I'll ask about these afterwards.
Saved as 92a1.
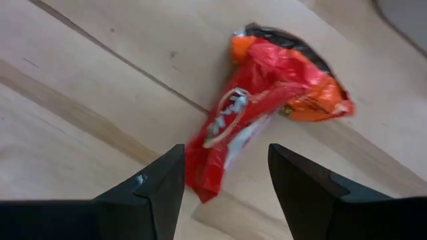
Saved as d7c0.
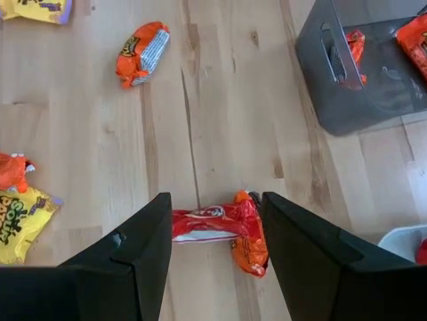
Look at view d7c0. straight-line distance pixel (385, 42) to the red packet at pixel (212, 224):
286 mm
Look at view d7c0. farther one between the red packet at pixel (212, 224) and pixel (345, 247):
the red packet at pixel (212, 224)
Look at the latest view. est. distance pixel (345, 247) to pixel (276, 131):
234 mm
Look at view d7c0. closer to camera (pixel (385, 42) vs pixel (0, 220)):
pixel (0, 220)
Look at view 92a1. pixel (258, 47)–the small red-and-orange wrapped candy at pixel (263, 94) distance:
26 mm
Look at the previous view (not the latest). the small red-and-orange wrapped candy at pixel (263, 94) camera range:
103 mm
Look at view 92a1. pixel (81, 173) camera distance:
122 mm
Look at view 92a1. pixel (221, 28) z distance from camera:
125 mm
